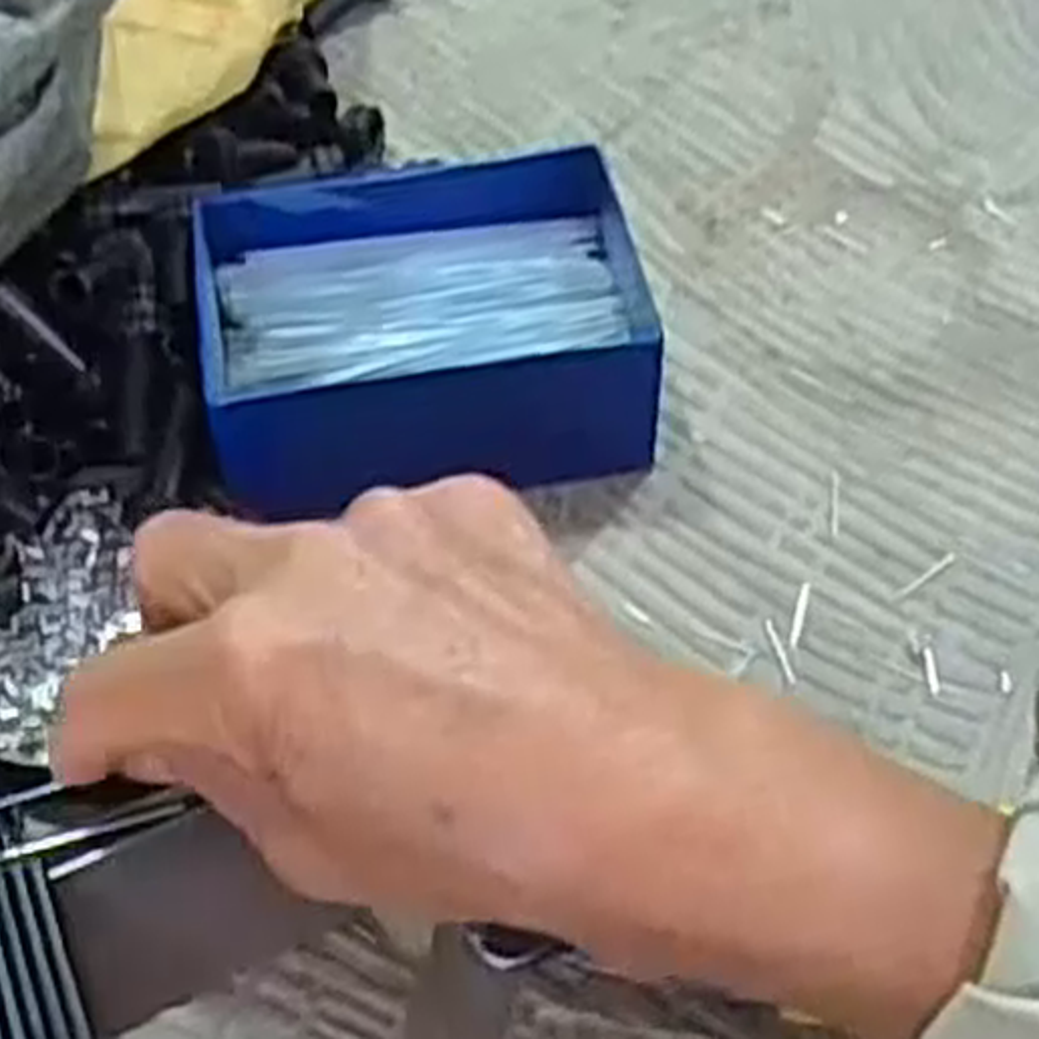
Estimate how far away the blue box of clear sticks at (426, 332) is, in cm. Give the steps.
Edges: (199, 367), (656, 306)
Real size ≈ 11.7 cm
Apparent size = √((656 - 199)² + (367 - 306)²) = 461 px
Focal length ≈ 1580 px
Depth = focal length · real size / apparent size = 1580 · 11.7 / 461 = 40.1 cm
